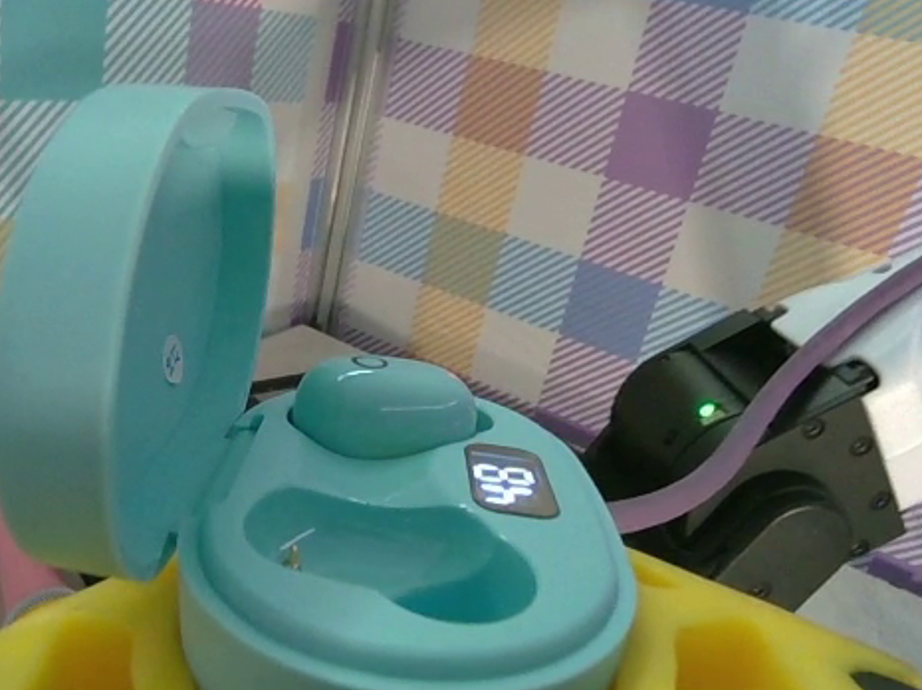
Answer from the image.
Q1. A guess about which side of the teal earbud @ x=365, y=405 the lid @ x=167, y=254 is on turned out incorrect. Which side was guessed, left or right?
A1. Right

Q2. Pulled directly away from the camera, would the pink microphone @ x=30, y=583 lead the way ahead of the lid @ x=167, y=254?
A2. Yes

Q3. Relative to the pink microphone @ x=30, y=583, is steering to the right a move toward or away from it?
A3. Away from

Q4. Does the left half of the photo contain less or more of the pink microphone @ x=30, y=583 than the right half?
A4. More

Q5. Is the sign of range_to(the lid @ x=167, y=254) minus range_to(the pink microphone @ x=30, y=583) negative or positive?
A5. Negative

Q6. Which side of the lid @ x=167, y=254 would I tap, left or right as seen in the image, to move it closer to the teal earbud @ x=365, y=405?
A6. Left

